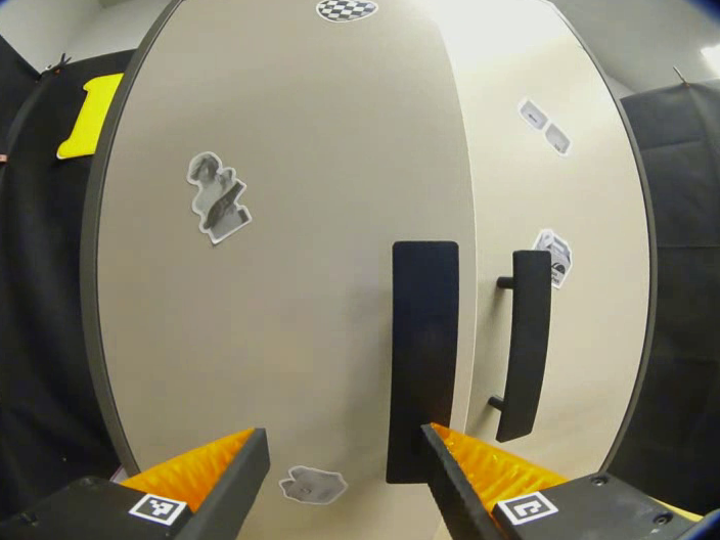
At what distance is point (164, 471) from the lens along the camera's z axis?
0.269ft

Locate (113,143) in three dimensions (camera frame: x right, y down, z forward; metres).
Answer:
(-0.179, -0.108, 0.172)

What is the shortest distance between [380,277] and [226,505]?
0.146m

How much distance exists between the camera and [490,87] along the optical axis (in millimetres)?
218

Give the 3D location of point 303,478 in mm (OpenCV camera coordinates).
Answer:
(-36, 158, 175)

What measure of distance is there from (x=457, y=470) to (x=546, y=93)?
341 millimetres

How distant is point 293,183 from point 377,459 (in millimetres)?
202

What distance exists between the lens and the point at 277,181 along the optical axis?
0.178m

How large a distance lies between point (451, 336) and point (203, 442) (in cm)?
17.8

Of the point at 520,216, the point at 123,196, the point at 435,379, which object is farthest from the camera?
the point at 520,216

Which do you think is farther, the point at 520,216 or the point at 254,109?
the point at 520,216

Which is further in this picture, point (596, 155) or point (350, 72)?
point (596, 155)

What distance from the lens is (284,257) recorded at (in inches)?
7.03

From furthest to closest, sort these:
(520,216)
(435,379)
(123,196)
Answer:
(520,216) → (123,196) → (435,379)

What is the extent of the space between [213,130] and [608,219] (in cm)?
33.7

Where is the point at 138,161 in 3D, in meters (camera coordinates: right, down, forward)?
(-0.147, -0.085, 0.171)

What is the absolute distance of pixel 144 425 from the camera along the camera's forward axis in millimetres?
169

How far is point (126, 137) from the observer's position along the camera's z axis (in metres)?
0.170

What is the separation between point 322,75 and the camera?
0.591 ft

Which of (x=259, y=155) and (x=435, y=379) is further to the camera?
(x=259, y=155)

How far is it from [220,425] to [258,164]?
0.187 m

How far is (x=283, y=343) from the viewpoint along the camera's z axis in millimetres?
178

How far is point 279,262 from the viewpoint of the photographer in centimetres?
17.8
